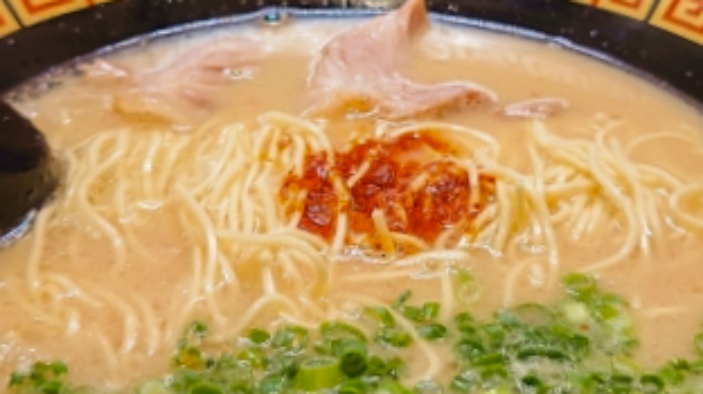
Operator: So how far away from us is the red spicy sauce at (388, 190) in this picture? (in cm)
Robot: 24.0 cm
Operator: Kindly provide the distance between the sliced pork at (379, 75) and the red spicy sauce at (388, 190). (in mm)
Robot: 41 mm
